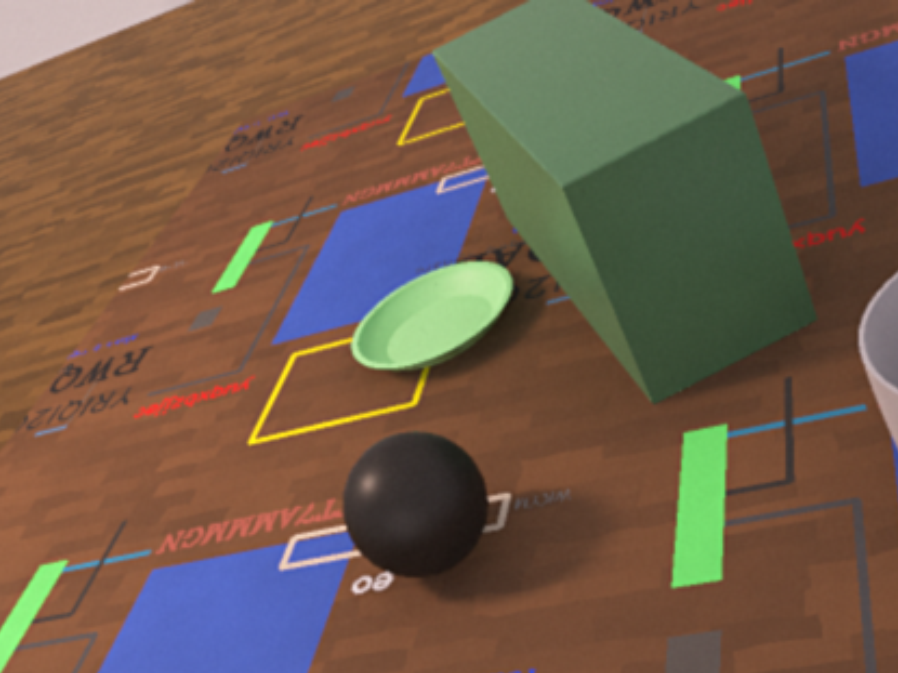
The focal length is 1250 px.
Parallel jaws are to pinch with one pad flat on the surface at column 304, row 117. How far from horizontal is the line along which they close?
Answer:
90°
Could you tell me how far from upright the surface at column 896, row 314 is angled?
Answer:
2°
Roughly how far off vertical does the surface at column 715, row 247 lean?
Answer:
0°
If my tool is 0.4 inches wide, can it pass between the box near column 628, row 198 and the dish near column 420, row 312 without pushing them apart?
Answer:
Yep
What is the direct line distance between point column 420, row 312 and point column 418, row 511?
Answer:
9.0 inches
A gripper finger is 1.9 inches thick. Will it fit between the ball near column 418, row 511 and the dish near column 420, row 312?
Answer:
Yep
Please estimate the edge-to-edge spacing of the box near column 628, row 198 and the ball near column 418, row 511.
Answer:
3.1 inches
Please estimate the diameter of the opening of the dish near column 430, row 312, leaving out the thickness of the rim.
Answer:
3.3 inches
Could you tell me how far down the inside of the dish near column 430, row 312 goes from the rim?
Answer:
0.4 inches
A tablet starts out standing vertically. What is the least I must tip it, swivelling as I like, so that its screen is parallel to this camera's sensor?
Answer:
28°
